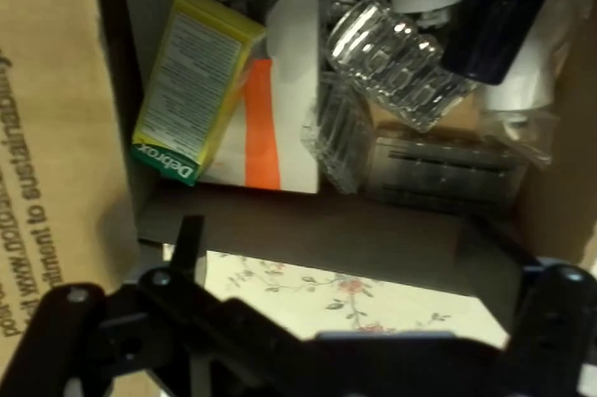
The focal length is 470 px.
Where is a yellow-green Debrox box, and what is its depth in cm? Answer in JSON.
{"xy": [211, 39], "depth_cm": 24.2}
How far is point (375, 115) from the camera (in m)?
0.308
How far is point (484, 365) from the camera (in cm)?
8.7
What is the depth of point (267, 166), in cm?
29.6
